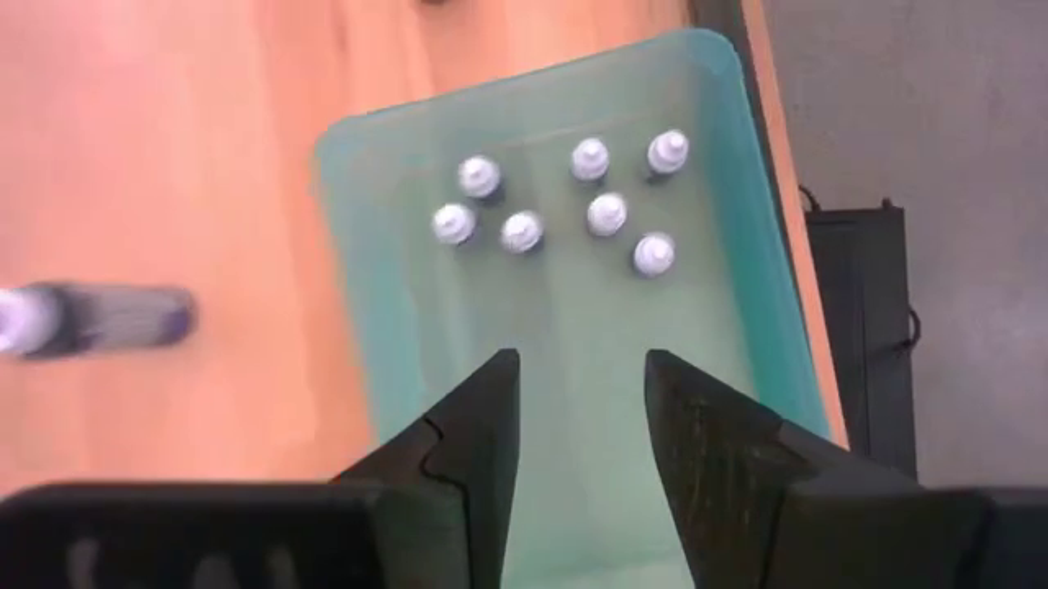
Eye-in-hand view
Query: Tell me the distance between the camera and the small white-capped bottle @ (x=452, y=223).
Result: Approx. 249 mm.
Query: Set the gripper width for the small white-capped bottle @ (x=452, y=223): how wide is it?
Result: Approx. 21 mm.
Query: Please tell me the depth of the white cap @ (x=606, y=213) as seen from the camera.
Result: Approx. 245 mm.
